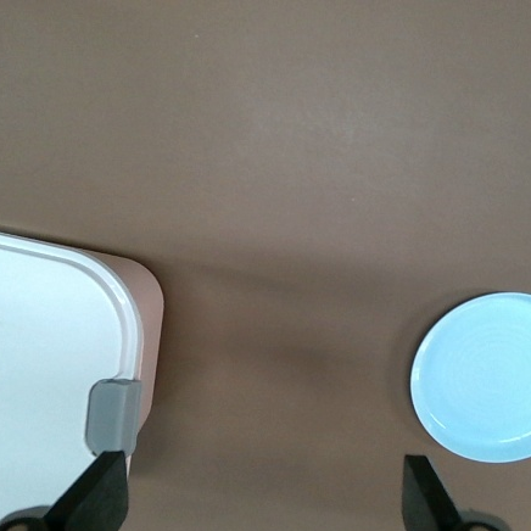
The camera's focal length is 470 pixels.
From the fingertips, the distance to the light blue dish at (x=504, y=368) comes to 397 mm.
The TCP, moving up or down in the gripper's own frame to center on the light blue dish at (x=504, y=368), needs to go 56 mm down.
